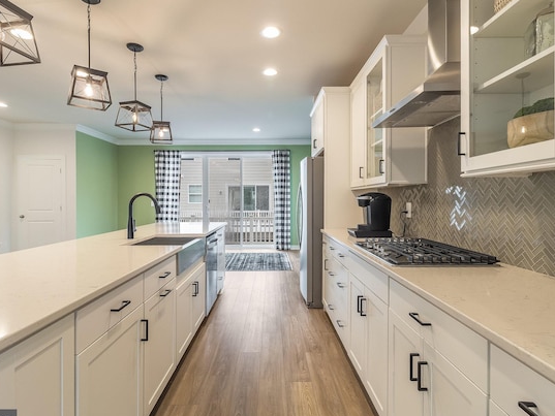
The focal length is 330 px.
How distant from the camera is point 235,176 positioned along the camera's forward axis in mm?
7846

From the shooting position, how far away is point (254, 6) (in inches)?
92.9

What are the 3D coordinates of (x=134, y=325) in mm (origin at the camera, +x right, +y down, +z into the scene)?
(-641, 530, 1457)

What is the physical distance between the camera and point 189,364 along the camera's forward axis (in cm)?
237

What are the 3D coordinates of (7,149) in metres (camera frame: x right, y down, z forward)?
(-5.00, -1.09, 6.04)

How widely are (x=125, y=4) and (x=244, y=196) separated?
18.7ft

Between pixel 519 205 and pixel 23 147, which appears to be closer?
pixel 519 205

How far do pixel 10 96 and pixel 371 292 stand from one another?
5279 millimetres

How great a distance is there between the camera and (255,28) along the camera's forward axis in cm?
267

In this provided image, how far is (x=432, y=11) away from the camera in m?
1.88

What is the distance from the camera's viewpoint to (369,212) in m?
2.72

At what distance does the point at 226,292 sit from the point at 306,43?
3.05 meters

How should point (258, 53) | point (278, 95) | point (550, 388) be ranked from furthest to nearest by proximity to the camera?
point (278, 95)
point (258, 53)
point (550, 388)

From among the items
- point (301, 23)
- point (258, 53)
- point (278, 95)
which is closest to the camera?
point (301, 23)

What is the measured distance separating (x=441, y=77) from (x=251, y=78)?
2593 mm

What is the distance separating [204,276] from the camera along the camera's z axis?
3.04 metres

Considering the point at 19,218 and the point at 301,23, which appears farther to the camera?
the point at 19,218

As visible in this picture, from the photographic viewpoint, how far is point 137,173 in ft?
25.1

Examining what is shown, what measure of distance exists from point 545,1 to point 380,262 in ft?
3.78

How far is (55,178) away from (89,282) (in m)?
6.11

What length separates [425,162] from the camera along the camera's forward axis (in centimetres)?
237

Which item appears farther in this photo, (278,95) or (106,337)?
(278,95)

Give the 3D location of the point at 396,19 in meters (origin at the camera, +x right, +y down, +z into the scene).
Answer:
(0.91, -1.44, 2.52)
